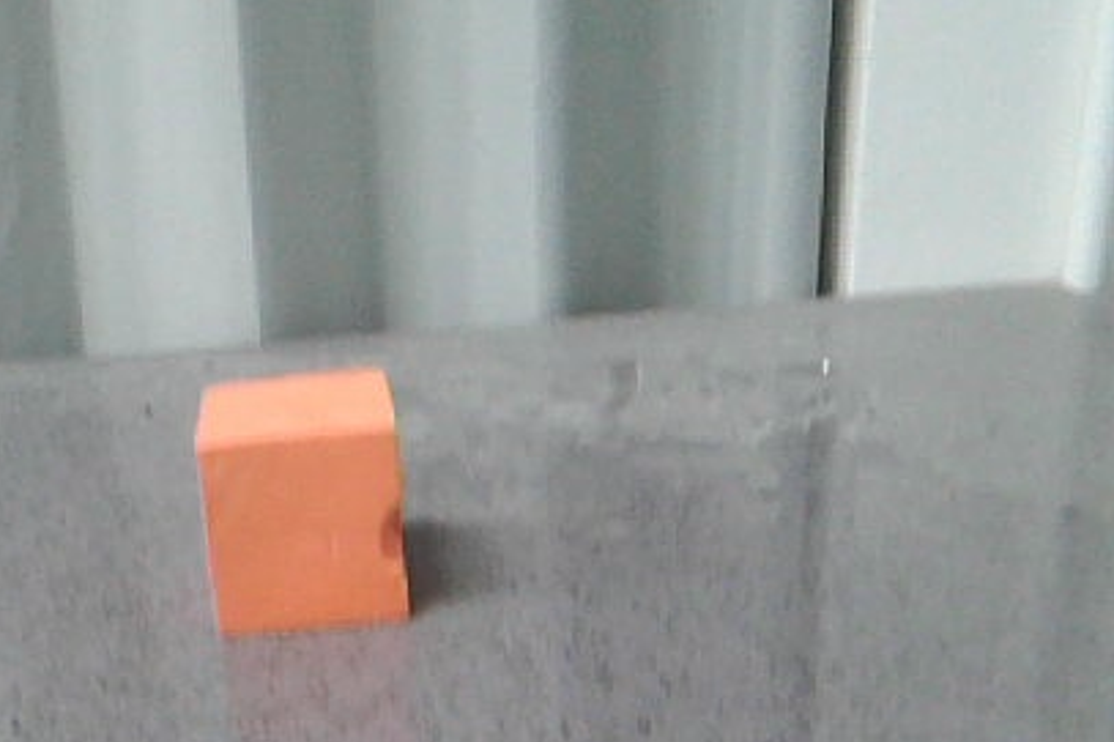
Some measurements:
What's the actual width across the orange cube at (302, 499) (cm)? That'd be about 5.9 centimetres.
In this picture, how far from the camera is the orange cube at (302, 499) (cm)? 39.8 centimetres from the camera.
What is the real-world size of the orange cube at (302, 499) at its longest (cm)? I make the orange cube at (302, 499) about 8.3 centimetres.
